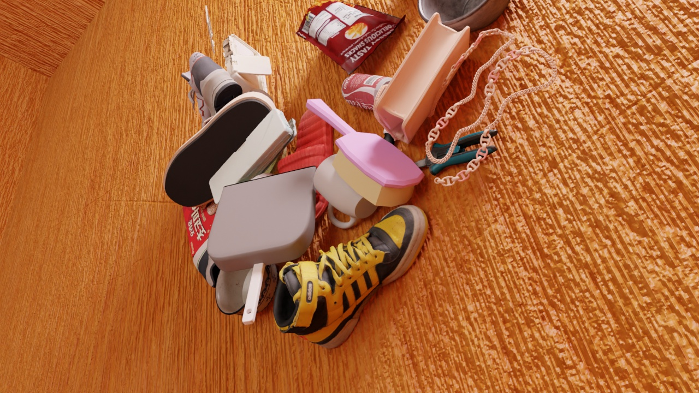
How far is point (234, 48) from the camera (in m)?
1.006
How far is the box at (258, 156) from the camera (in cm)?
88.6
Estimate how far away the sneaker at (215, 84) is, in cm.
102.9
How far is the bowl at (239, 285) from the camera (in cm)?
82.7
